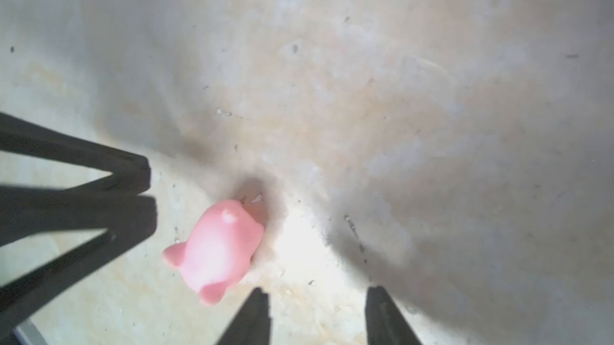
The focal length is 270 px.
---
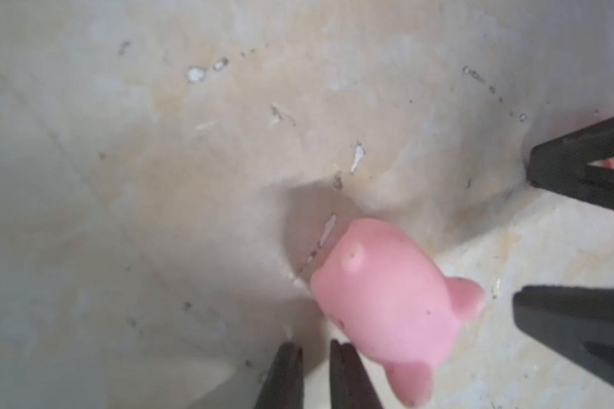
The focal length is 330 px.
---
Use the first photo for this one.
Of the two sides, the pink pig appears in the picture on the left.
